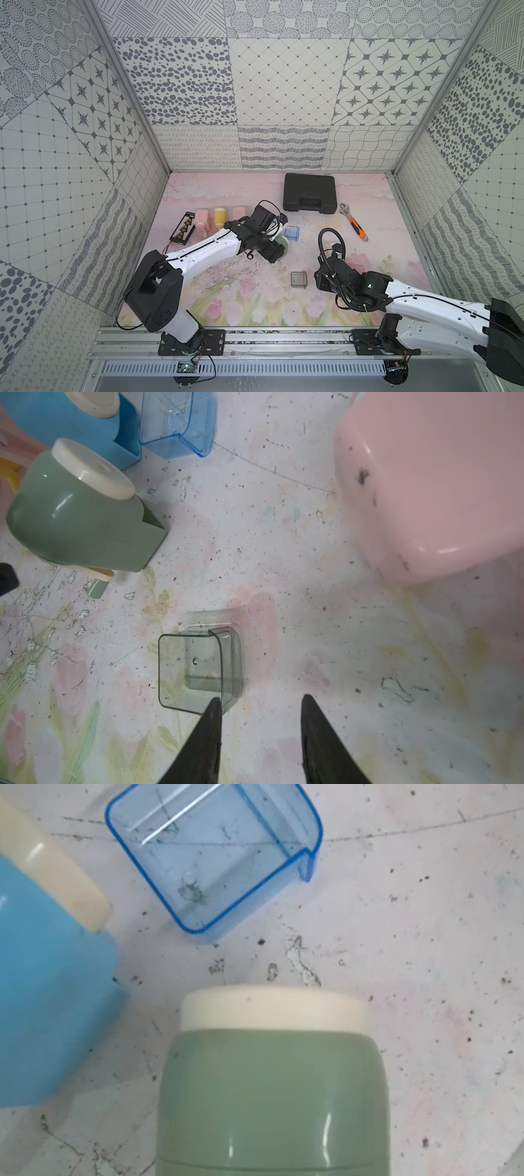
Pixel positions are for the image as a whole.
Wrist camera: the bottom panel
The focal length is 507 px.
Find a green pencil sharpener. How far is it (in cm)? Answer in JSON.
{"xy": [272, 1148], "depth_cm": 10.2}
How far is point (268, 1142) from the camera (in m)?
0.102
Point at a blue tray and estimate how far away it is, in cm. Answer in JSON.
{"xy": [213, 827], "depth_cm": 19.3}
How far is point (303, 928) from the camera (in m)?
0.193
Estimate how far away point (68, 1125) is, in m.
0.181
